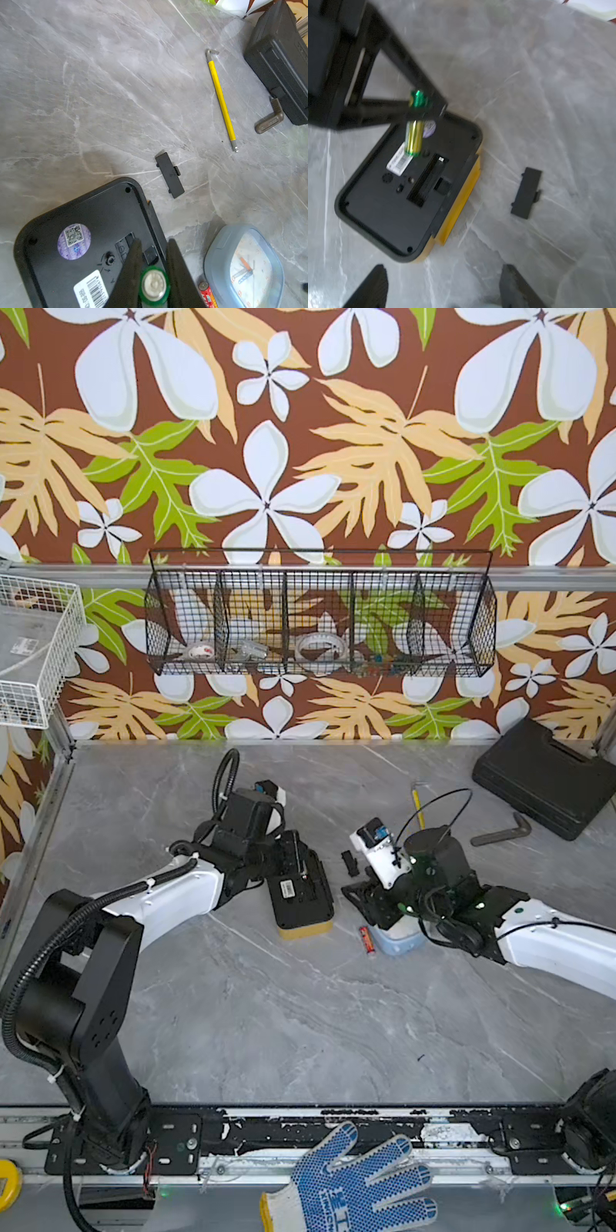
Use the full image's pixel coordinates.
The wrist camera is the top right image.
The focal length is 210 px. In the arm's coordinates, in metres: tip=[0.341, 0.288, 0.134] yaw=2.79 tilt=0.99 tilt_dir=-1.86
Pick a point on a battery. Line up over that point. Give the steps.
Battery: pixel (414, 136)
Going straight down, the gripper lands at: (453, 281)
Error right in the image ≈ -0.026 m
Error up in the image ≈ 0.092 m
Image right, in the arm's axes = (cos(yaw), sin(yaw)) = (cos(2.79), sin(2.79)) = (-0.939, 0.344)
Image up, in the arm's axes = (-sin(yaw), cos(yaw)) = (-0.344, -0.939)
Move = error right × image right + error up × image up = -0.026 × (-0.939, 0.344) + 0.092 × (-0.344, -0.939) = (-0.007, -0.095) m
Goal = tip + move = (0.341, 0.288) + (-0.007, -0.095) = (0.334, 0.193) m
Distance to move = √((-0.007)² + (-0.095)²) = 0.095 m
Lined up before the move (within 0.02 m)? 0.095 ≥ 0.02, so no
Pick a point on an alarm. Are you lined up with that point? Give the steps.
Alarm: pixel (379, 215)
Going straight down, the gripper lands at: (453, 281)
Error right in the image ≈ -0.067 m
Error up in the image ≈ 0.049 m
Image right, in the arm's axes = (cos(yaw), sin(yaw)) = (cos(2.79), sin(2.79)) = (-0.939, 0.344)
Image up, in the arm's axes = (-sin(yaw), cos(yaw)) = (-0.344, -0.939)
Move = error right × image right + error up × image up = -0.067 × (-0.939, 0.344) + 0.049 × (-0.344, -0.939) = (0.046, -0.069) m
Goal = tip + move = (0.341, 0.288) + (0.046, -0.069) = (0.387, 0.219) m
Distance to move = √(0.046² + (-0.069)²) = 0.083 m
Lined up (within 0.02 m)? 0.083 ≥ 0.02, so no
